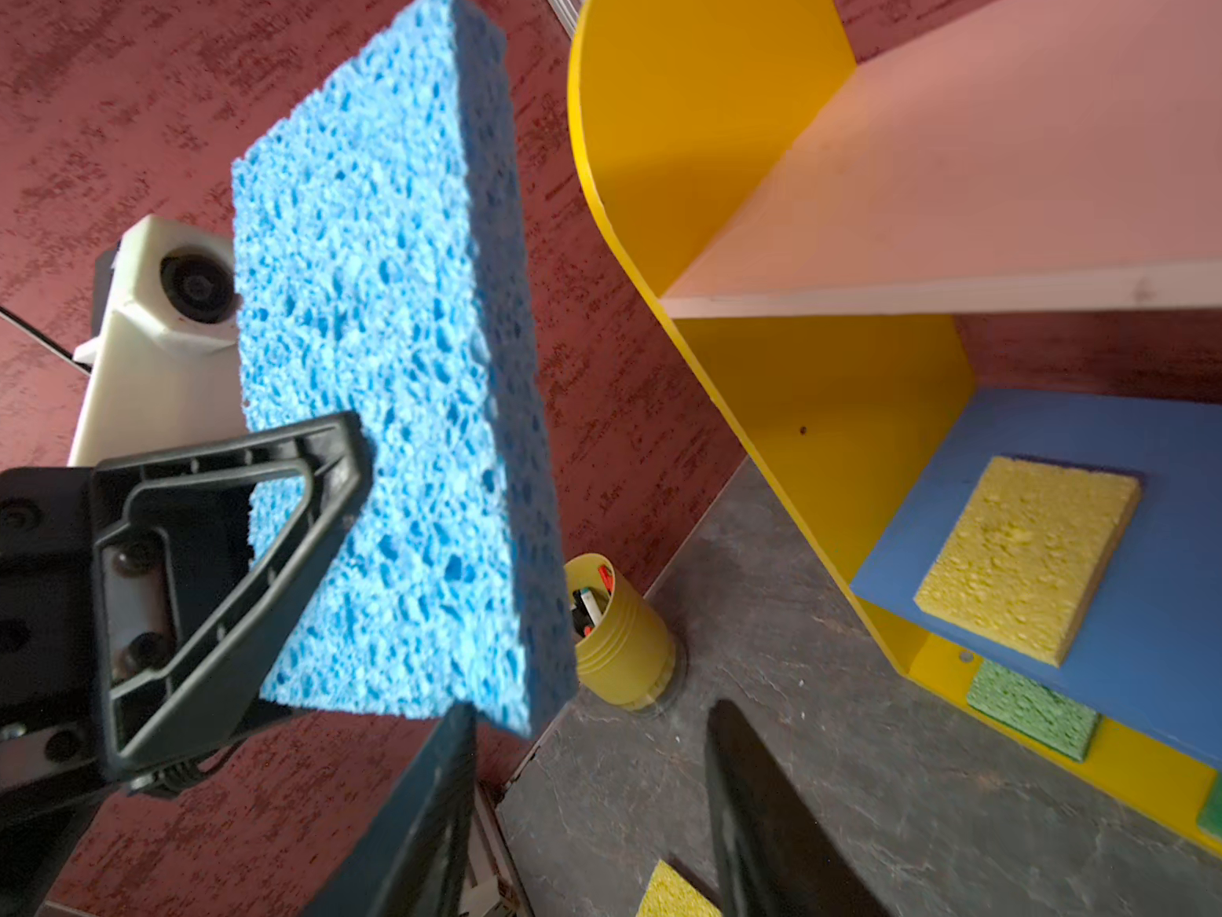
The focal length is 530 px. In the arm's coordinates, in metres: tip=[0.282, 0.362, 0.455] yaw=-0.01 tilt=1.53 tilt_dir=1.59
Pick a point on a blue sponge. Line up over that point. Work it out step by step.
Blue sponge: at (379, 214)
Spot straight below the gripper: (575, 734)
Gap right in the picture ≈ 0.015 m (measured parallel to the ground, though from here the point appears left of the landing spot)
Gap up in the picture ≈ 0.052 m
Picture right, in the arm's axes = (cos(yaw), sin(yaw)) = (cos(-0.01), sin(-0.01)) = (1.000, -0.010)
Picture up, in the arm's axes = (-sin(yaw), cos(yaw)) = (0.010, 1.000)
Move = gap right × picture right + gap up × picture up = 0.015 × (1.000, -0.010) + 0.052 × (0.010, 1.000) = (0.016, 0.052) m
Target = tip + move = (0.282, 0.362) + (0.016, 0.052) = (0.298, 0.414) m
Distance to move = √(0.016² + 0.052²) = 0.054 m
Already lined up (within 0.02 m)? 0.054 ≥ 0.02, so no
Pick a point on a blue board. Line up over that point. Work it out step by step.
Blue board: at (1206, 653)
Spot straight below the gripper: (575, 734)
Gap right in the picture ≈ 0.171 m
Gap up in the picture ≈ 0.116 m
Picture right, in the arm's axes = (cos(yaw), sin(yaw)) = (cos(-0.01), sin(-0.01)) = (1.000, -0.010)
Picture up, in the arm's axes = (-sin(yaw), cos(yaw)) = (0.010, 1.000)
Move = gap right × picture right + gap up × picture up = 0.171 × (1.000, -0.010) + 0.116 × (0.010, 1.000) = (0.172, 0.114) m
Target = tip + move = (0.282, 0.362) + (0.172, 0.114) = (0.454, 0.476) m
Distance to move = √(0.172² + 0.114²) = 0.206 m
Already lined up (within 0.02 m)? 0.206 ≥ 0.02, so no
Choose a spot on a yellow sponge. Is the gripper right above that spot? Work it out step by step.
Yellow sponge: at (1028, 548)
Spot straight below the gripper: (575, 734)
Gap right in the picture ≈ 0.144 m
Gap up in the picture ≈ 0.191 m
Picture right, in the arm's axes = (cos(yaw), sin(yaw)) = (cos(-0.01), sin(-0.01)) = (1.000, -0.010)
Picture up, in the arm's axes = (-sin(yaw), cos(yaw)) = (0.010, 1.000)
Move = gap right × picture right + gap up × picture up = 0.144 × (1.000, -0.010) + 0.191 × (0.010, 1.000) = (0.146, 0.190) m
Target = tip + move = (0.282, 0.362) + (0.146, 0.190) = (0.428, 0.552) m
Distance to move = √(0.146² + 0.190²) = 0.240 m
Lined up (within 0.02 m)? 0.240 ≥ 0.02, so no
